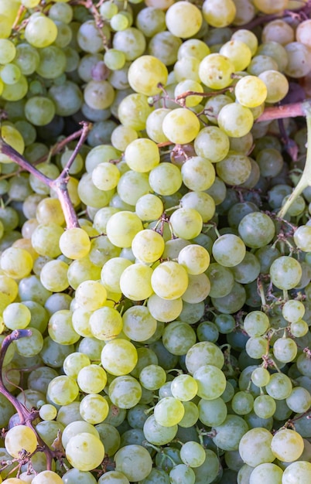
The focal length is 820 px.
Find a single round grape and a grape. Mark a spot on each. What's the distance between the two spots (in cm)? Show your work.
Single round grape: at (84, 451), depth ≈ 30.8 cm
Grape: at (256, 447), depth ≈ 32.3 cm
Offset in the image plane ≈ 6.6 cm
Depth offset = 32.3 - 30.8 = 1.5 cm
Distance = √(offset in the image plane² + depth offset²) = √(6.6² + 1.5²) = 6.8 cm
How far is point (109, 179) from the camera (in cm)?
36.4
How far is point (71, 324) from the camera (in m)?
0.348
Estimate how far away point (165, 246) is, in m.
0.339
